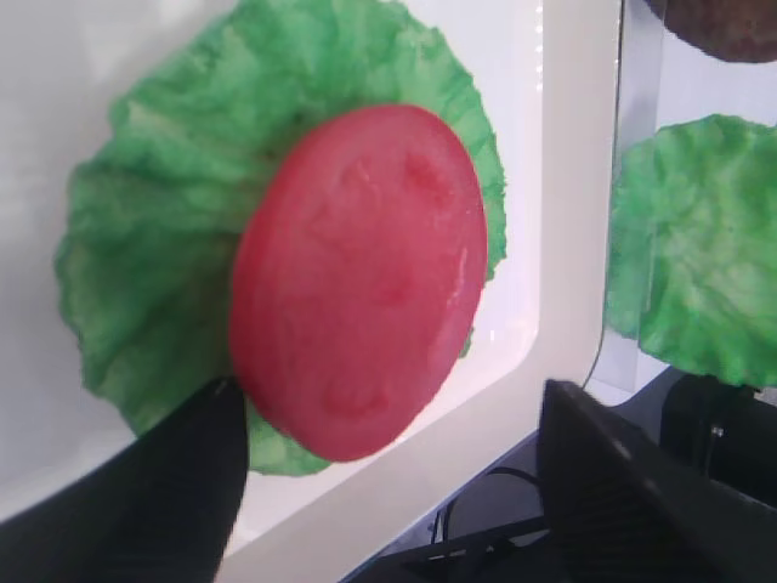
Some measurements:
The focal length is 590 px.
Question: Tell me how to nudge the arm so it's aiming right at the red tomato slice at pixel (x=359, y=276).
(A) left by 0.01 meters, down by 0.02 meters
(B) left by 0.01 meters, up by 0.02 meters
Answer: B

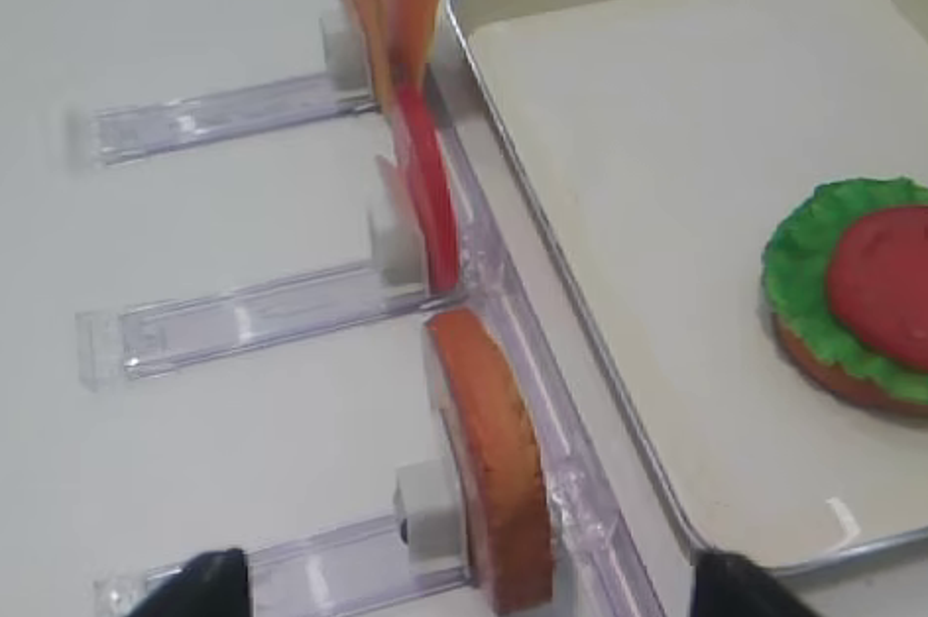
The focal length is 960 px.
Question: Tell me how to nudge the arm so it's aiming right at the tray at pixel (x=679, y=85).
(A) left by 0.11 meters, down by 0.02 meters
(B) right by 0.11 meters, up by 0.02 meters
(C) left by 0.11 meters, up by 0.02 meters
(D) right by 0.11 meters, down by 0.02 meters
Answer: B

